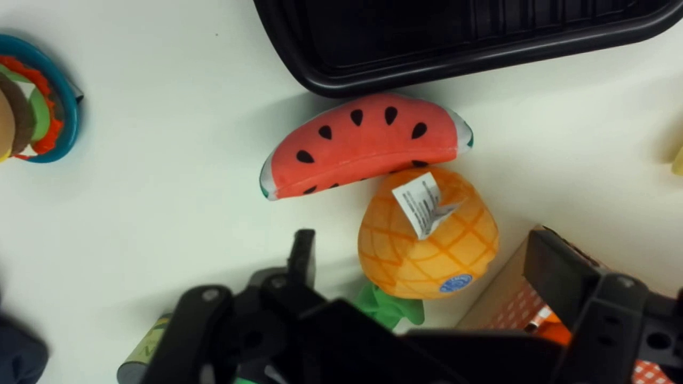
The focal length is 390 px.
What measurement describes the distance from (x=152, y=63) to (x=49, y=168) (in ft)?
0.459

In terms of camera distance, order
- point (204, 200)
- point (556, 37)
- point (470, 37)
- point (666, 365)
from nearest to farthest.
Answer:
point (666, 365)
point (556, 37)
point (470, 37)
point (204, 200)

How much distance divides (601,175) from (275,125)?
23.8 centimetres

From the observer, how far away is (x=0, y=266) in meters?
0.384

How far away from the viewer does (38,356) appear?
0.411 m

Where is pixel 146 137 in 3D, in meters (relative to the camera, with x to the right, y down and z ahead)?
(-0.156, -0.045, 0.310)

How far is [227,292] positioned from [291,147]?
0.479 ft

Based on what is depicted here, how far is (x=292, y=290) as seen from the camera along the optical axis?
0.111 m

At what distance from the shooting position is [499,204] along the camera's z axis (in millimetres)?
295

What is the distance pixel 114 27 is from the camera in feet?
0.918

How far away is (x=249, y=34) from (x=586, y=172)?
0.256 m

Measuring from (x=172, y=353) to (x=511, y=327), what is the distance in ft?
0.669

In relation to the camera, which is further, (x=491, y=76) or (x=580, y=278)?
(x=491, y=76)

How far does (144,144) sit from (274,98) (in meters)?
0.115

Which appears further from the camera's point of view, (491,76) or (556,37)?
(491,76)

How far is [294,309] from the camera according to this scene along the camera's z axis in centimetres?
10.0

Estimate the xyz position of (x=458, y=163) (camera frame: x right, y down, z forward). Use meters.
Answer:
(0.084, -0.022, 0.287)

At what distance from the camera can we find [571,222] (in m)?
0.294

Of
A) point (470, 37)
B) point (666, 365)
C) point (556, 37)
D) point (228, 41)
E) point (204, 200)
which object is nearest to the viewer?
point (666, 365)

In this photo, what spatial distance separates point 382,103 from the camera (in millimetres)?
244

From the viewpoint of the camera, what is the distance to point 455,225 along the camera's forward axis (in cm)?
21.6

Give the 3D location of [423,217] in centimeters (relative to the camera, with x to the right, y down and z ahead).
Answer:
(4.0, 1.2, 19.7)

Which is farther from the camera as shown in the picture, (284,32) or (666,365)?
(284,32)
